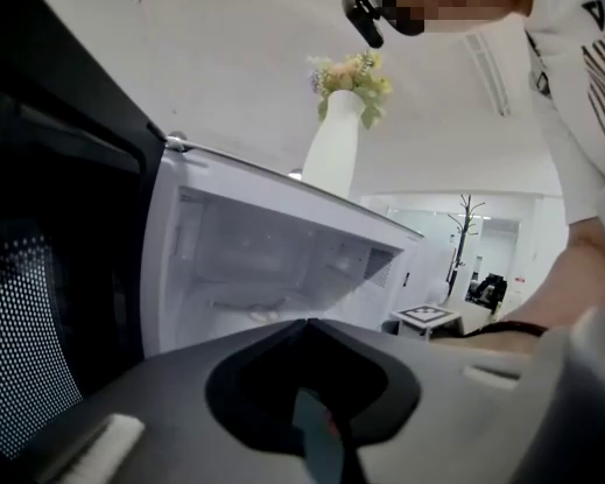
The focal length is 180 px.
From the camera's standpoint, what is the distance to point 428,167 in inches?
101.62

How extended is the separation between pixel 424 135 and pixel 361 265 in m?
3.73

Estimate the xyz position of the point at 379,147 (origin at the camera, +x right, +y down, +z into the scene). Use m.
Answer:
(1.720, -2.102, 3.447)

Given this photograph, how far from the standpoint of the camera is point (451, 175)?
2233mm

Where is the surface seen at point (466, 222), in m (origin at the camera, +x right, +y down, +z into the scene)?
(1.584, -0.178, 1.326)

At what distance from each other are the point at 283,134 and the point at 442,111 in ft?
10.80

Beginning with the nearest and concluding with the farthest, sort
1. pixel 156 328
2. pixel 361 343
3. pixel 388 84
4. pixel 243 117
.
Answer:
pixel 361 343, pixel 156 328, pixel 388 84, pixel 243 117

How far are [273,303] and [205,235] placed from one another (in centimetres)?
20.6

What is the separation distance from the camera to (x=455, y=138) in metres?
2.12

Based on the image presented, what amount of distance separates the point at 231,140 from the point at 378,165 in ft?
12.49

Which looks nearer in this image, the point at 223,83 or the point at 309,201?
the point at 309,201

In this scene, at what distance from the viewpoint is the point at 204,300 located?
0.938ft

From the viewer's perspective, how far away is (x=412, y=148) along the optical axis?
2.82m

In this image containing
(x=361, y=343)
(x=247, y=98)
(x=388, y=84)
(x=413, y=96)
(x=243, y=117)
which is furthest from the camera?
(x=243, y=117)

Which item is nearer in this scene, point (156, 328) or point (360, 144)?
point (156, 328)

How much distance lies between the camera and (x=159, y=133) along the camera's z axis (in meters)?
0.08

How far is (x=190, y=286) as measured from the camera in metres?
0.31

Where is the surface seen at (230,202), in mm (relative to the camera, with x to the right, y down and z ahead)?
(-58, -32, 134)

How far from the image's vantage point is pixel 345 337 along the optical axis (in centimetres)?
8.4

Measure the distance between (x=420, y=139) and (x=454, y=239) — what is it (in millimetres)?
1965

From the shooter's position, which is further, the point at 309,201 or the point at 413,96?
the point at 413,96

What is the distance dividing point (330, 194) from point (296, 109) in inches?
146.01

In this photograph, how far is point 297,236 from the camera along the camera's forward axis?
0.45 metres
